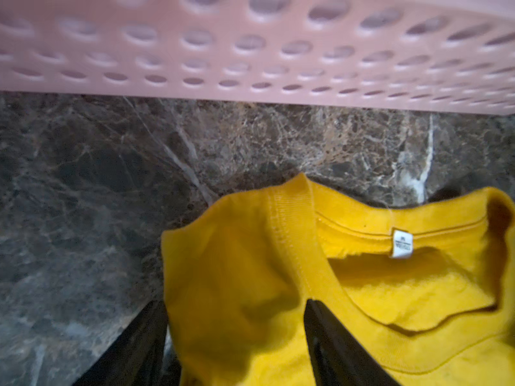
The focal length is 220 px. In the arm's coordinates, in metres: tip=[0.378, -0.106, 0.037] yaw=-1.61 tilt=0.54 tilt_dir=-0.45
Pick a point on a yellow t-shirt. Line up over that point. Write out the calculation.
Yellow t-shirt: at (447, 312)
Spot straight below the gripper: (226, 289)
Error right in the picture ≈ 0.146 m
Error up in the picture ≈ -0.026 m
Picture right, in the arm's axes = (cos(yaw), sin(yaw)) = (cos(-1.61), sin(-1.61)) = (-0.039, -0.999)
Picture up, in the arm's axes = (-sin(yaw), cos(yaw)) = (0.999, -0.039)
Move = error right × picture right + error up × picture up = 0.146 × (-0.039, -0.999) + (-0.026) × (0.999, -0.039) = (-0.032, -0.145) m
Goal = tip + move = (0.378, -0.106) + (-0.032, -0.145) = (0.346, -0.251) m
Distance to move = √((-0.032)² + (-0.145)²) = 0.148 m
Already lined up (within 0.02 m)? 0.148 ≥ 0.02, so no
